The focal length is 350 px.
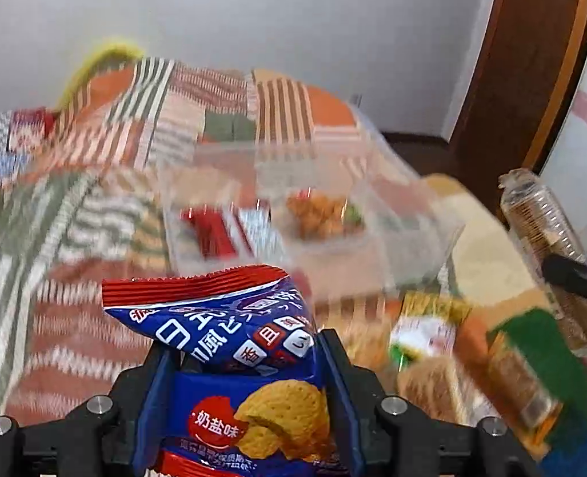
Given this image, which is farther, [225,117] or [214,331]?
[225,117]

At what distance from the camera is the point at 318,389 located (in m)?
0.099

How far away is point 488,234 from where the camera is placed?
0.415 m

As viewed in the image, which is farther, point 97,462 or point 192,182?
point 192,182

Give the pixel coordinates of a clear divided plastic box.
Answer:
[305, 217]

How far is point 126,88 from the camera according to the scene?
63.7cm

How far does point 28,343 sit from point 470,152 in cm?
243.8

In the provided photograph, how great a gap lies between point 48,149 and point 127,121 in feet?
0.761

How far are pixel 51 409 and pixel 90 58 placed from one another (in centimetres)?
150.3

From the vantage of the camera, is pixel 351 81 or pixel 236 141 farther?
pixel 351 81

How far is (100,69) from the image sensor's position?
1.210 m

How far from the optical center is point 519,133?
1.695 metres

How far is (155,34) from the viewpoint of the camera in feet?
4.055

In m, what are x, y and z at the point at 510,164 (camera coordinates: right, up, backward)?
(1.317, 0.442, -1.789)

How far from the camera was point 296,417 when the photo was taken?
0.091 m

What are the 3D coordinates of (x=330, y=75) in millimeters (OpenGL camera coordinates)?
(212, 860, -1720)

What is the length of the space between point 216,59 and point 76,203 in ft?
4.523

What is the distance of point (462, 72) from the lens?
2.005m
